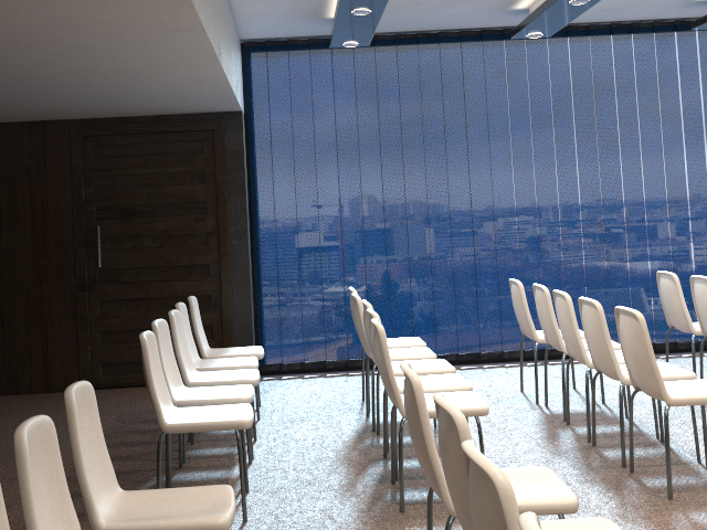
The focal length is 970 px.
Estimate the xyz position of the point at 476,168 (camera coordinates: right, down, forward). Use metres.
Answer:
(1.16, -0.91, 9.12)

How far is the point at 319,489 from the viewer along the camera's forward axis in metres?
5.27

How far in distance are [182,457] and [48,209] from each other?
11.8 ft

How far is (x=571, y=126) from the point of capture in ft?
30.1

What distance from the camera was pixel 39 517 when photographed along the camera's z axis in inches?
108

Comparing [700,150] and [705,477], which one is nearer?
[705,477]

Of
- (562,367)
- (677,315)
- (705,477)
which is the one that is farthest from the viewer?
(677,315)

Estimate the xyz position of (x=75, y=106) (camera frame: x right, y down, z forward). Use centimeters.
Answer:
(-229, -130, 779)

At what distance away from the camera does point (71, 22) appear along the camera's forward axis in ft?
15.2

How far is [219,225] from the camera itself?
8767 mm

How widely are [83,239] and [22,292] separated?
72 centimetres

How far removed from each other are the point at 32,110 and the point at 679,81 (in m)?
6.04

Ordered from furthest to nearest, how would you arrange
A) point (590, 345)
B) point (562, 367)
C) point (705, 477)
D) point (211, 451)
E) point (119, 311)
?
point (119, 311), point (562, 367), point (211, 451), point (590, 345), point (705, 477)

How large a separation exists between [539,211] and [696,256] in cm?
152

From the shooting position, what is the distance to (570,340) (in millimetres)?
6186

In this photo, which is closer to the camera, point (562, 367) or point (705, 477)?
point (705, 477)

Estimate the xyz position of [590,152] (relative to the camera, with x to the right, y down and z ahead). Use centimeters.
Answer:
(223, -107, 920)

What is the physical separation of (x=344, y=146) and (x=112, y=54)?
147 inches

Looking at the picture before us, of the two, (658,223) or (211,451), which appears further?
(658,223)

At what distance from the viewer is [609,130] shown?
9.19 meters

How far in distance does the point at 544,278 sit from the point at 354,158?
2.10m

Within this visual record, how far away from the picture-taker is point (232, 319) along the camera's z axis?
881 cm

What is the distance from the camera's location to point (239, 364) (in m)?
6.62
